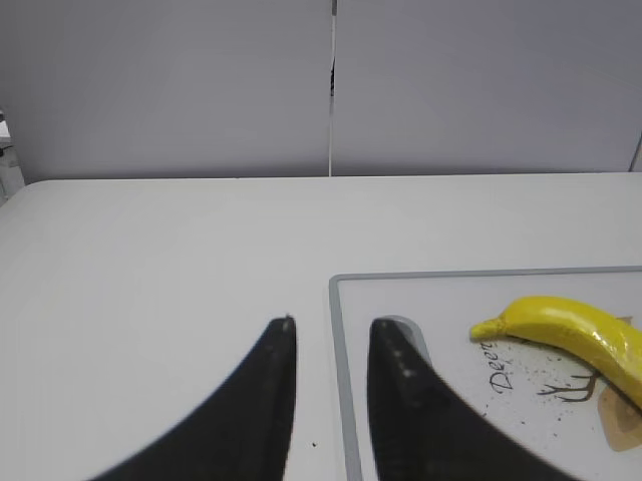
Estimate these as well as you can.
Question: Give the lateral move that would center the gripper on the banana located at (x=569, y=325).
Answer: Right: 0.166 metres.

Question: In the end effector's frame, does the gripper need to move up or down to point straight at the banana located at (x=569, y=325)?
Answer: Down.

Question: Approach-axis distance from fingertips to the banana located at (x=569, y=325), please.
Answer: 0.196 metres.

